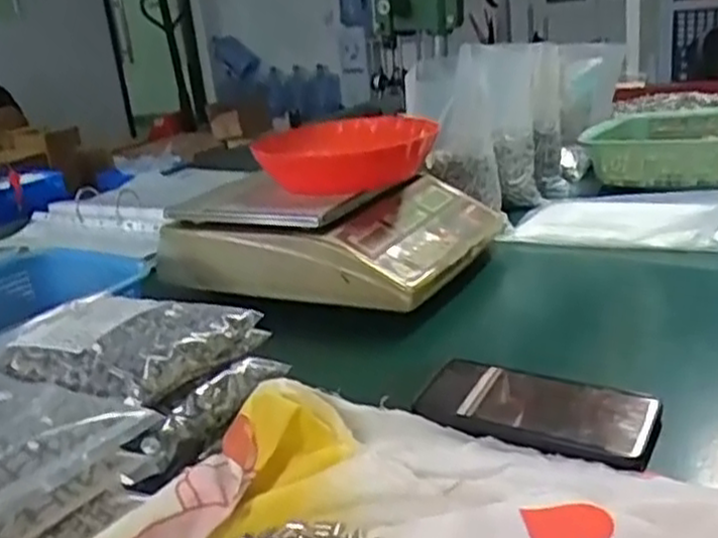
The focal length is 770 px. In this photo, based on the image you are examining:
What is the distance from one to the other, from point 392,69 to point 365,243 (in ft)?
3.357

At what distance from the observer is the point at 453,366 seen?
594mm

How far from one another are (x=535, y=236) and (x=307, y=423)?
50.8 cm

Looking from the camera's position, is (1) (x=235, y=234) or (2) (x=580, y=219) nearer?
(1) (x=235, y=234)

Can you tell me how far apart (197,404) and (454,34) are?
1.204m

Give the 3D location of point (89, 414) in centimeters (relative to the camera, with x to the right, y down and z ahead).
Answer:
(-15.5, 8.3, 43.9)

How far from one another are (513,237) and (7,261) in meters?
0.593

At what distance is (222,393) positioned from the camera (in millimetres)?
540

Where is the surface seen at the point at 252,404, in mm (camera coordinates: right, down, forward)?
(-70, 89, 505)

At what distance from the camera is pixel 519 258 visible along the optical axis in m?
0.925

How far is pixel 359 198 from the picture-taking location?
812 mm

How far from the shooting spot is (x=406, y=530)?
0.447 m

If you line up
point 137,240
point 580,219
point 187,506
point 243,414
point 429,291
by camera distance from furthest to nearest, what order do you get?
point 137,240, point 580,219, point 429,291, point 243,414, point 187,506

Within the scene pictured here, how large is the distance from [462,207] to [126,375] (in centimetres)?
51.9

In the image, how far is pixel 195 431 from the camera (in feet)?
1.684

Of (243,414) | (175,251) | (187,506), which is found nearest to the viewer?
(187,506)

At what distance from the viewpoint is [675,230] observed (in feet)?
2.800

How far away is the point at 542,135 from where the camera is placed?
1128mm

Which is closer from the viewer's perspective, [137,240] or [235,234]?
[235,234]

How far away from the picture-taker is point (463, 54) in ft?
3.328

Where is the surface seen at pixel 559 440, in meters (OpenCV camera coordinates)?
(0.131, 0.113, 0.502)

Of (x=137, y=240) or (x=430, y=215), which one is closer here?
(x=430, y=215)

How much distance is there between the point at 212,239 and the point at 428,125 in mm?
265
